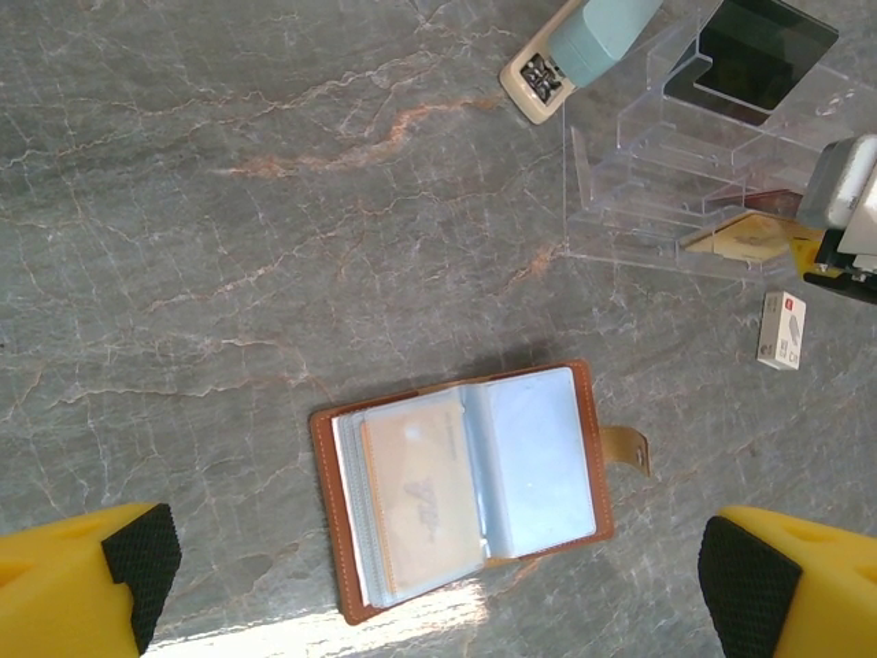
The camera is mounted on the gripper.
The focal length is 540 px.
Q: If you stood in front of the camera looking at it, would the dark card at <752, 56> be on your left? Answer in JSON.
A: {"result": "yes"}
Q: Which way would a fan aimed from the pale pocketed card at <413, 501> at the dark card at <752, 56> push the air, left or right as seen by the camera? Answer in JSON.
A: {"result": "right"}
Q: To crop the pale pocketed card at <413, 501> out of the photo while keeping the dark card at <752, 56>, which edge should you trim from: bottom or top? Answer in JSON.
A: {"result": "bottom"}
